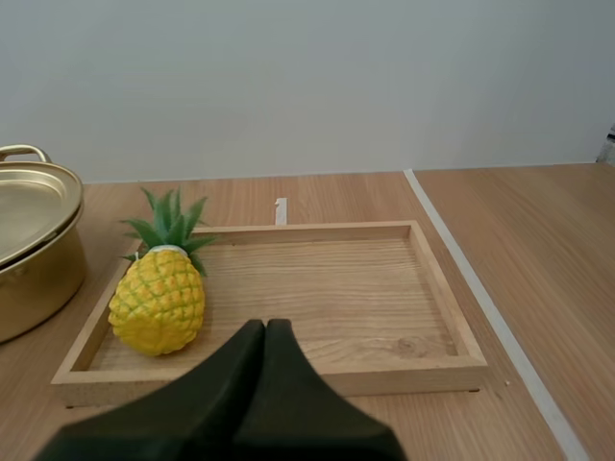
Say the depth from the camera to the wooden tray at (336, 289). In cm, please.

29.8

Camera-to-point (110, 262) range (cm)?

34.6

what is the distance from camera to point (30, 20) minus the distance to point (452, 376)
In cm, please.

14.7

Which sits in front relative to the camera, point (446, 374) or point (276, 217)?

point (446, 374)

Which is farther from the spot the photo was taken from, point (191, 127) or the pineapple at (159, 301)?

point (191, 127)

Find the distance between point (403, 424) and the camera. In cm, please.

21.5

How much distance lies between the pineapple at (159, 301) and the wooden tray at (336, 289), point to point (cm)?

13.6

